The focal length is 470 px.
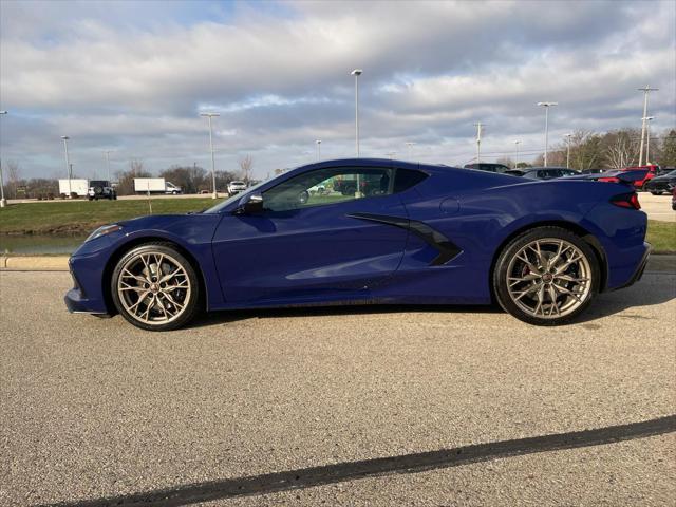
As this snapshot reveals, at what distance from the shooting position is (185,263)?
3.74 m

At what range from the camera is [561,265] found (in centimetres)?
378

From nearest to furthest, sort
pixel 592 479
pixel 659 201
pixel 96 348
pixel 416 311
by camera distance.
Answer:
pixel 592 479 → pixel 96 348 → pixel 416 311 → pixel 659 201

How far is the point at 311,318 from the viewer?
13.4 ft

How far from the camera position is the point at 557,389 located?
8.88 feet

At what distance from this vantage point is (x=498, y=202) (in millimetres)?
3779

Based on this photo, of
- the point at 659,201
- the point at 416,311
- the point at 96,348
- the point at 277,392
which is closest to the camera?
the point at 277,392

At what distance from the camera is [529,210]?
3.76 m

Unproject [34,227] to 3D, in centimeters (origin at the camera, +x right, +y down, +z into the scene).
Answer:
(-1144, -98, 1778)

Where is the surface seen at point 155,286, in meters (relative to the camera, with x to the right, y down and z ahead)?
(-1.46, 0.27, 3.79)

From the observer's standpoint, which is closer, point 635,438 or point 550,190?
point 635,438

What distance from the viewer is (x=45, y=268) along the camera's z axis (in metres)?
6.44

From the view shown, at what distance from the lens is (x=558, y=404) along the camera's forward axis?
254cm

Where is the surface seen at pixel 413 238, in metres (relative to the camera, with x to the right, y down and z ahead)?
(0.60, -0.12, 3.74)

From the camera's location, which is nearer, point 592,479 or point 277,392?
point 592,479

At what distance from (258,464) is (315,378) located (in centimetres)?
89

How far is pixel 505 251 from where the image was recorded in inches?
149

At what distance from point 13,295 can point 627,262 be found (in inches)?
237

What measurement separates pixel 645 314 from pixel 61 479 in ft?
14.3

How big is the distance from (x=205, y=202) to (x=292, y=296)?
28662 mm

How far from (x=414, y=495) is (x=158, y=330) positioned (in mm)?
2667

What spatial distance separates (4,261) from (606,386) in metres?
7.41

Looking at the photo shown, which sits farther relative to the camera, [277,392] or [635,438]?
[277,392]
